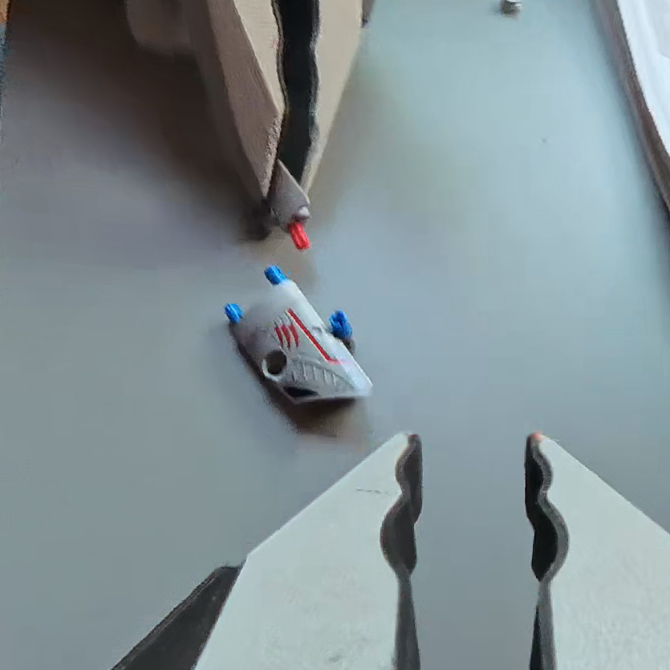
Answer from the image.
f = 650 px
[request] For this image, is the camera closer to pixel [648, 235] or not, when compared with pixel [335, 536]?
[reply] no
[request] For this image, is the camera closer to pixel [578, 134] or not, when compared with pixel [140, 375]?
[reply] no
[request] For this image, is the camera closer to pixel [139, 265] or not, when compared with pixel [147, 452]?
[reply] no
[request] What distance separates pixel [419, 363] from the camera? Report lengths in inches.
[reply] 8.5 inches
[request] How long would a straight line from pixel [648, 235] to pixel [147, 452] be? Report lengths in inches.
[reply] 7.4 inches
